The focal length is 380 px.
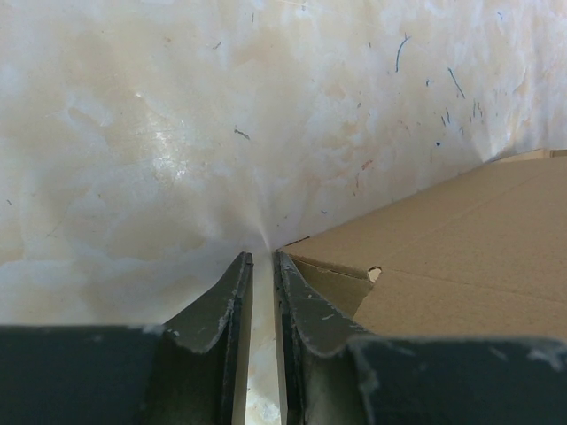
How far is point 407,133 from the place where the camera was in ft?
0.679

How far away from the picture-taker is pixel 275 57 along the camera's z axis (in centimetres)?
15.1

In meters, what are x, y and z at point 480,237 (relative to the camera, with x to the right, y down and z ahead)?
(0.069, 0.009, 0.137)

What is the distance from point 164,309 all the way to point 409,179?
145 millimetres

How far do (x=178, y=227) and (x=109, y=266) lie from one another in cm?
2.6

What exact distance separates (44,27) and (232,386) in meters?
0.108

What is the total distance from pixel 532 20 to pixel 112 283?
0.324m

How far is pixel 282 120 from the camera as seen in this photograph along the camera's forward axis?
15.7 centimetres

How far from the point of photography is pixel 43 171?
10.7cm

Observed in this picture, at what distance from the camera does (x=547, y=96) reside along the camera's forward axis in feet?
1.012

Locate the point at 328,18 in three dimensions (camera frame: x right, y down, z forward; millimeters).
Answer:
(19, -84, 166)

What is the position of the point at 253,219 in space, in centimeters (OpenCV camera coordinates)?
(-1.2, 0.3, 15.3)

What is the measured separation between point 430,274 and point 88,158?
0.110 meters

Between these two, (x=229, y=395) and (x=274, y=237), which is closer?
(x=229, y=395)

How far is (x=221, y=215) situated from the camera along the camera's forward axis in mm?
144

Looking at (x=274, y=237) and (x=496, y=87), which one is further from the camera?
(x=496, y=87)

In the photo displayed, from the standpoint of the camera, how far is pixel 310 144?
16.7 cm

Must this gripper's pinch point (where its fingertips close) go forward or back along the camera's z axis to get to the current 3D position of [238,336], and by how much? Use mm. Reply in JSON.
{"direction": "back", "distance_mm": 60}

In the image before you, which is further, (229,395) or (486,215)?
(486,215)

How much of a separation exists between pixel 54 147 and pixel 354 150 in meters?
0.127

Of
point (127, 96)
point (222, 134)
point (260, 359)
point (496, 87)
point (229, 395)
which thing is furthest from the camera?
point (496, 87)

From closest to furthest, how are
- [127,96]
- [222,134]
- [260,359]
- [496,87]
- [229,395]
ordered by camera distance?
[229,395]
[127,96]
[222,134]
[260,359]
[496,87]

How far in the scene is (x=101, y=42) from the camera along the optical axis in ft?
0.370

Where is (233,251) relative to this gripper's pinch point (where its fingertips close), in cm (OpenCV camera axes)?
(-1.1, -0.4, 0.0)

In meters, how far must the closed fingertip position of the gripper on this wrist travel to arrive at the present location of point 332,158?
0.060

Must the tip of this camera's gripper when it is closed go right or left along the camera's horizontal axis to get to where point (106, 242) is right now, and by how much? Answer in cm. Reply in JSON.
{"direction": "left", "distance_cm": 4.8}

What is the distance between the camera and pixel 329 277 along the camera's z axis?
0.440 ft
